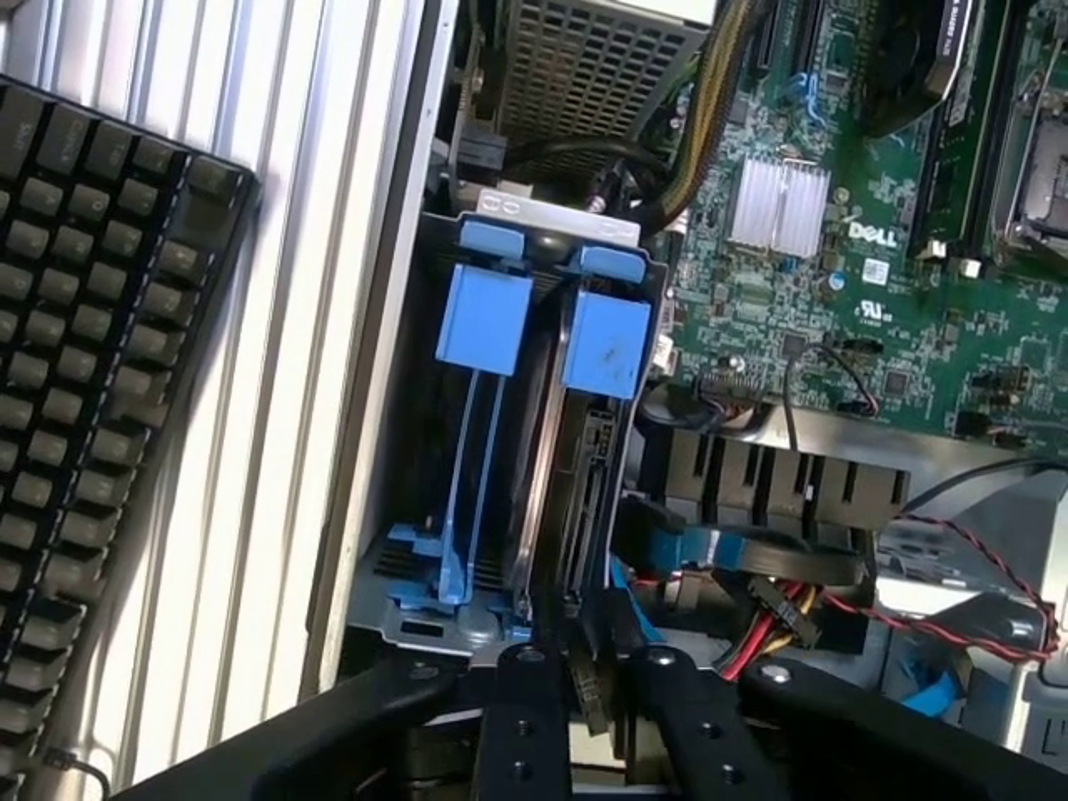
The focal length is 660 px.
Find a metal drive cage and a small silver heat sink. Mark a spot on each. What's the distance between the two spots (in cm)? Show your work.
Metal drive cage: at (391, 611), depth ≈ 19.4 cm
Small silver heat sink: at (778, 211), depth ≈ 31.6 cm
Offset in the image plane ≈ 22.3 cm
Depth offset = 31.6 − 19.4 = 12.2 cm
Total distance = √(offset in the image plane² + depth offset²) = √(22.3² + 12.2²) = 25.4 cm
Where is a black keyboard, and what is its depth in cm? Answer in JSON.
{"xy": [100, 419], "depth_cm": 28.7}
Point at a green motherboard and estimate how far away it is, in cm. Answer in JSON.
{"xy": [833, 286], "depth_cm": 32.1}
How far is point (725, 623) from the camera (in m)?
0.24
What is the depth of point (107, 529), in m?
0.29
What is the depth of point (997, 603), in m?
0.21
